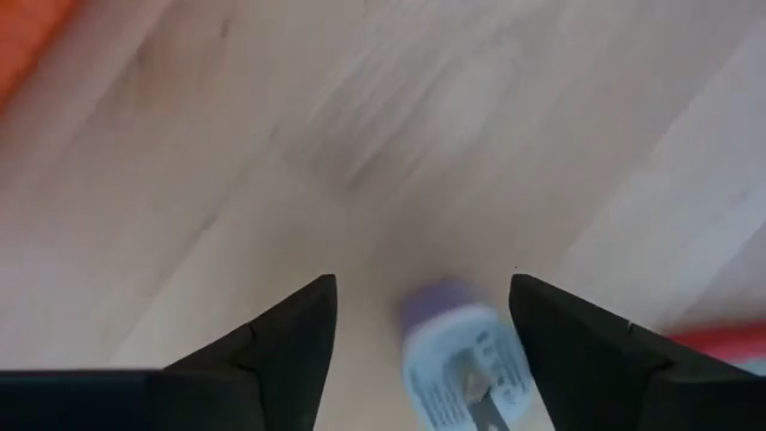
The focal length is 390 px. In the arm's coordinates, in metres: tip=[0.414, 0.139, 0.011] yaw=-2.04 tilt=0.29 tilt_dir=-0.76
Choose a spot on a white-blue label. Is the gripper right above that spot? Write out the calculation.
White-blue label: pixel (461, 364)
Going straight down, the gripper lands at: (415, 278)
Error right in the picture ≈ 0.014 m
Error up in the picture ≈ -0.027 m
Picture right, in the arm's axes = (cos(yaw), sin(yaw)) = (cos(-2.04), sin(-2.04)) = (-0.452, -0.892)
Picture up, in the arm's axes = (-sin(yaw), cos(yaw)) = (0.892, -0.452)
Move = error right × picture right + error up × picture up = 0.014 × (-0.452, -0.892) + (-0.027) × (0.892, -0.452) = (-0.030, 0.000) m
Target = tip + move = (0.414, 0.139) + (-0.030, 0.000) = (0.384, 0.139) m
Length of the move = √((-0.030)² + 0.000²) = 0.030 m
Lined up (within 0.02 m)? 0.030 ≥ 0.02, so no
